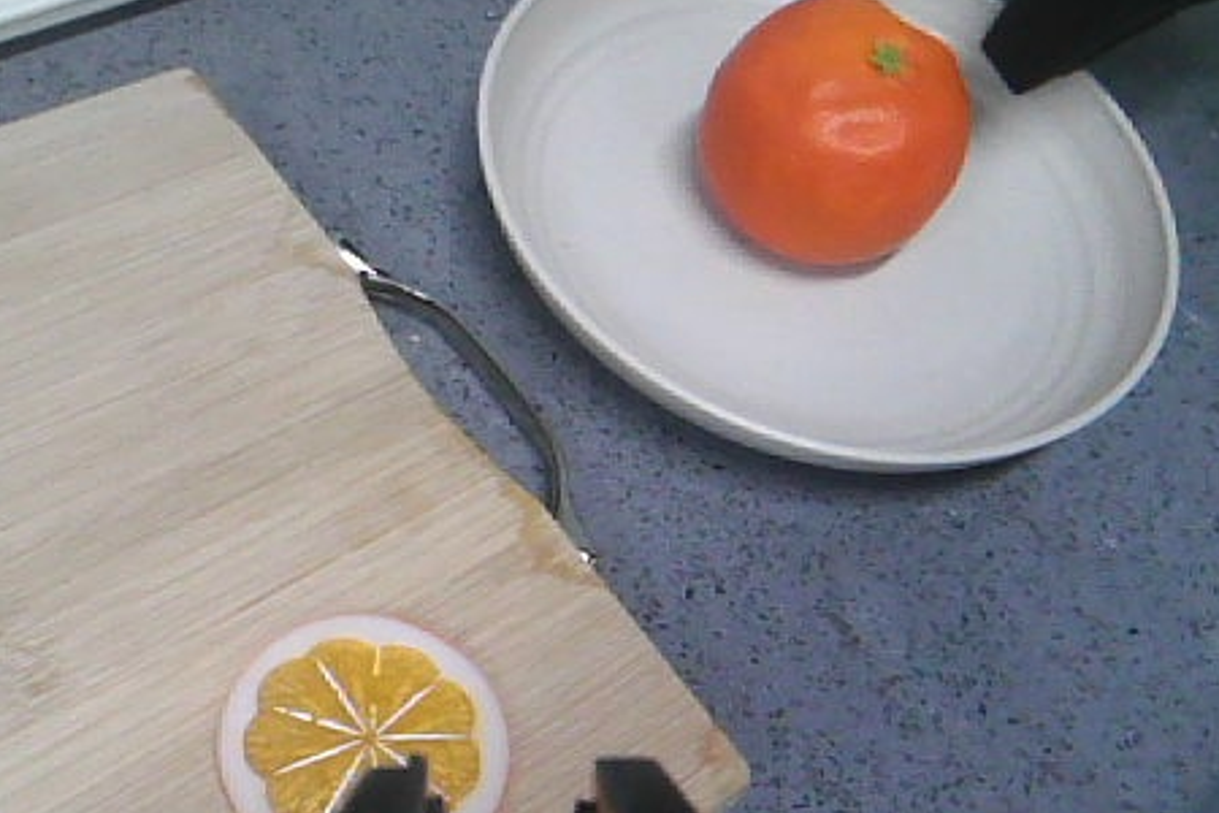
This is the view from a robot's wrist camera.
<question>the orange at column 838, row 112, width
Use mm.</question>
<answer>about 70 millimeters</answer>
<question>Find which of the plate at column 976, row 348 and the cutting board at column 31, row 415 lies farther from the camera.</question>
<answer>the plate</answer>
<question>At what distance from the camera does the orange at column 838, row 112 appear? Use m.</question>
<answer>about 0.340 meters</answer>
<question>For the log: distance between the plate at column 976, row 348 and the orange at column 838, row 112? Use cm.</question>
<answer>about 8.3 centimeters</answer>
